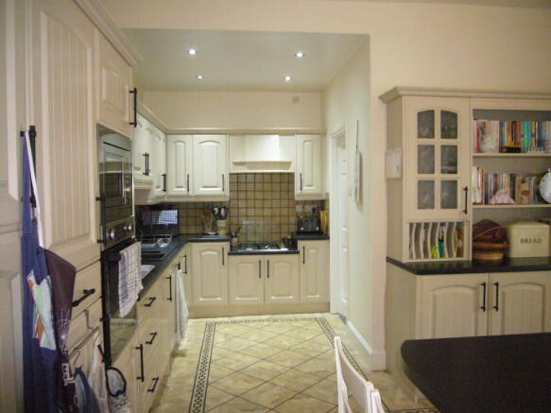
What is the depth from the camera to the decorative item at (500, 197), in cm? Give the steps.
Opposite edges: (489, 202), (515, 202)
Real size across the line of sight ≈ 19.6 cm
Apparent size = 515 − 489 = 26 px
Focal length ≈ 450 px
Depth = focal length × real size ÷ apparent size = 450 × 19.6 ÷ 26 = 339.2 cm
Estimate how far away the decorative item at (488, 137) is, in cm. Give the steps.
Opposite edges: (491, 121), (488, 153)
Real size across the line of sight ≈ 24.2 cm
Apparent size = √((491 − 488)² + (153 − 121)²) = 32 px
Depth = focal length × real size ÷ apparent size = 450 × 24.2 ÷ 32 = 340.3 cm
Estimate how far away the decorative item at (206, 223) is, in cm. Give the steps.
Opposite edges: (204, 209), (211, 234)
Real size across the line of sight ≈ 31.8 cm
Apparent size = √((211 − 204)² + (234 − 209)²) = 26 px
Depth = focal length × real size ÷ apparent size = 450 × 31.8 ÷ 26 = 550.4 cm
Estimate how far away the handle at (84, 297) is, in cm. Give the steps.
Opposite edges: (72, 306), (94, 288)
Real size across the line of sight ≈ 9.3 cm
Apparent size = √((94 − 72)² + (306 − 288)²) = 28 px
Depth = focal length × real size ÷ apparent size = 450 × 9.3 ÷ 28 = 149.5 cm
